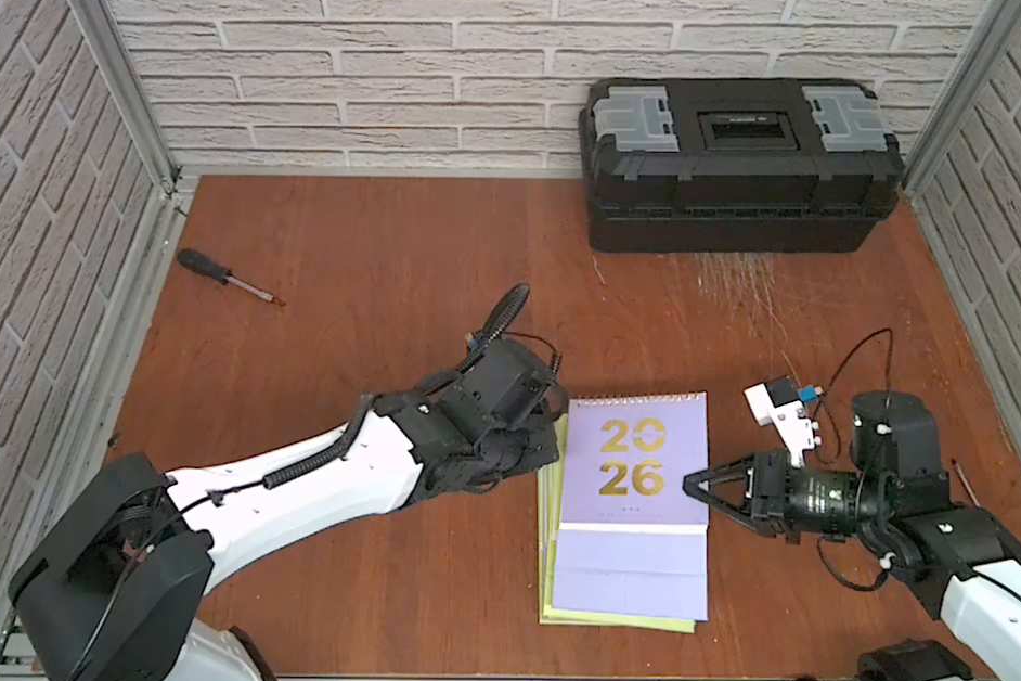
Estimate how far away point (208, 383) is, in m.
1.01
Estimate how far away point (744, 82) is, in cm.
114.3
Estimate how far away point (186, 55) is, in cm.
111.4
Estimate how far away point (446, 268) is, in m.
1.12
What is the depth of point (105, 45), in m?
1.06
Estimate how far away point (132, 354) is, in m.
1.04
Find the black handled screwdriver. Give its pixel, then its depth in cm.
(191, 258), 111.0 cm
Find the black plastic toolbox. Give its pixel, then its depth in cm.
(672, 165), 101.5 cm
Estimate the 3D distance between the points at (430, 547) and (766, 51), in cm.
80.1
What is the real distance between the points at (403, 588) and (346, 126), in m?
0.68
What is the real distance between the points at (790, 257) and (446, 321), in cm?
50.4
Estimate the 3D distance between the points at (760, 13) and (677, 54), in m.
0.12
